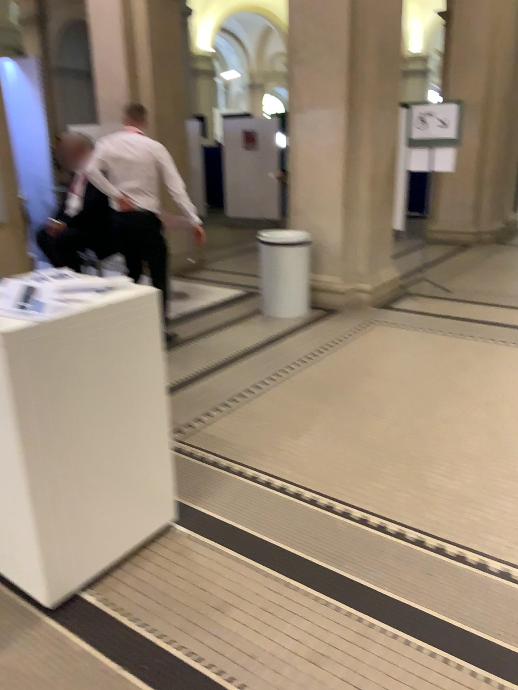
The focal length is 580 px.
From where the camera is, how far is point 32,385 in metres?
1.71

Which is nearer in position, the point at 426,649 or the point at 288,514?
the point at 426,649

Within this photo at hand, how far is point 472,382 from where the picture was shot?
3695mm

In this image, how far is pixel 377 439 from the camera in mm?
3004

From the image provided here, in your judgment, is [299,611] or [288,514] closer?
[299,611]

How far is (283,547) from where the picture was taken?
221 cm

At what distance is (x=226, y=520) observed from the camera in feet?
7.81

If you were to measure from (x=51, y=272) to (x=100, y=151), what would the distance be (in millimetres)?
2307

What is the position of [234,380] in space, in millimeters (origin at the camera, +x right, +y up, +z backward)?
(-167, -244, -3797)

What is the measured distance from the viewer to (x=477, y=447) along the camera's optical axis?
2.91 m

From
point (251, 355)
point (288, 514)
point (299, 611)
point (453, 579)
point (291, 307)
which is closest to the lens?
point (299, 611)

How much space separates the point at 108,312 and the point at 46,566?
0.84m

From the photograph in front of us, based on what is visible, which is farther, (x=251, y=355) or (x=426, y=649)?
(x=251, y=355)

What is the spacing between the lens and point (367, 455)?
112 inches

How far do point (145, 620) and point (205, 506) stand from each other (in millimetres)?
648

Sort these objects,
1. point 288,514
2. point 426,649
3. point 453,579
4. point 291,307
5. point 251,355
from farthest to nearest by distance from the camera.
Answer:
point 291,307 > point 251,355 > point 288,514 > point 453,579 > point 426,649

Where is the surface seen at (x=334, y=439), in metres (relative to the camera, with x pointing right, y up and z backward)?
(0.39, -0.50, -3.01)

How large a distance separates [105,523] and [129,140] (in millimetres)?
2961

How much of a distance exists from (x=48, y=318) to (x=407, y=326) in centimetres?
367

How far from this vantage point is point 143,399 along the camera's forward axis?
6.91ft

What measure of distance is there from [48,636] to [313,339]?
10.0ft

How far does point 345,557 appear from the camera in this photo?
7.06 ft

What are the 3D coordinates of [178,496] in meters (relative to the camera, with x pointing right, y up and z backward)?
(-0.37, -0.68, -2.57)
